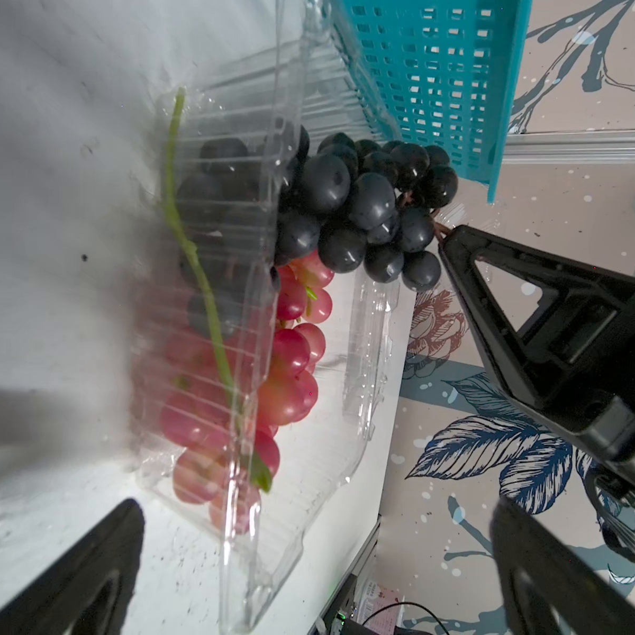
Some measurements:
Distance from the claw tips to the teal perforated basket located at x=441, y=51 is estimated at 23 cm.
